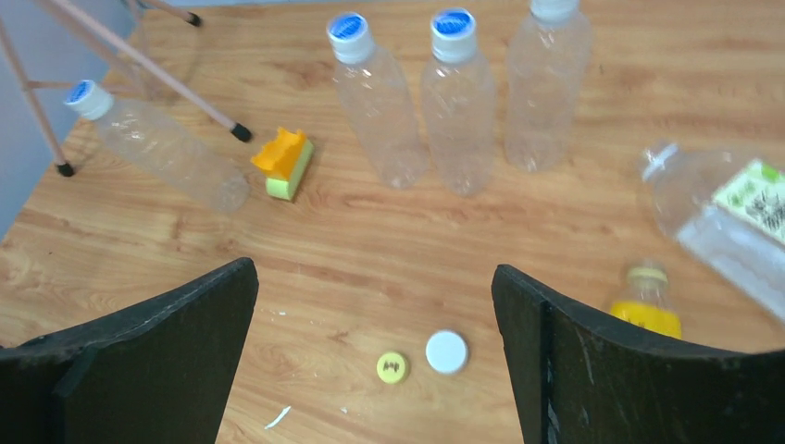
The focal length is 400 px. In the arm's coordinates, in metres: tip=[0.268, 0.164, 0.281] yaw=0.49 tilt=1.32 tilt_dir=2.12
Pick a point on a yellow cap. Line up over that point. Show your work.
Yellow cap: at (391, 365)
Where the gripper would land: (451, 349)
Error right in the image ≈ -0.059 m
Error up in the image ≈ -0.014 m
Image right, in the arm's axes = (cos(yaw), sin(yaw)) = (cos(0.49), sin(0.49)) = (0.882, 0.471)
Image up, in the arm's axes = (-sin(yaw), cos(yaw)) = (-0.471, 0.882)
Move = error right × image right + error up × image up = -0.059 × (0.882, 0.471) + (-0.014) × (-0.471, 0.882) = (-0.045, -0.040) m
Goal = tip + move = (0.268, 0.164) + (-0.045, -0.040) = (0.223, 0.124) m
Distance to move = √((-0.045)² + (-0.040)²) = 0.060 m
Already lined up (within 0.02 m)? 0.060 ≥ 0.02, so no
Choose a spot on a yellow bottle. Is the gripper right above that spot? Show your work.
Yellow bottle: at (641, 307)
Where the gripper would land: (451, 349)
Error right in the image ≈ 0.162 m
Error up in the image ≈ 0.025 m
Image right, in the arm's axes = (cos(yaw), sin(yaw)) = (cos(0.49), sin(0.49)) = (0.882, 0.471)
Image up, in the arm's axes = (-sin(yaw), cos(yaw)) = (-0.471, 0.882)
Move = error right × image right + error up × image up = 0.162 × (0.882, 0.471) + 0.025 × (-0.471, 0.882) = (0.131, 0.098) m
Goal = tip + move = (0.268, 0.164) + (0.131, 0.098) = (0.399, 0.262) m
Distance to move = √(0.131² + 0.098²) = 0.164 m
Lined up (within 0.02 m)? 0.164 ≥ 0.02, so no
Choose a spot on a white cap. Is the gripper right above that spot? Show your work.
White cap: at (88, 101)
Where the gripper would land: (451, 349)
Error right in the image ≈ -0.286 m
Error up in the image ≈ 0.197 m
Image right, in the arm's axes = (cos(yaw), sin(yaw)) = (cos(0.49), sin(0.49)) = (0.882, 0.471)
Image up, in the arm's axes = (-sin(yaw), cos(yaw)) = (-0.471, 0.882)
Move = error right × image right + error up × image up = -0.286 × (0.882, 0.471) + 0.197 × (-0.471, 0.882) = (-0.345, 0.039) m
Goal = tip + move = (0.268, 0.164) + (-0.345, 0.039) = (-0.077, 0.203) m
Distance to move = √((-0.345)² + 0.039²) = 0.347 m
Lined up (within 0.02 m)? 0.347 ≥ 0.02, so no
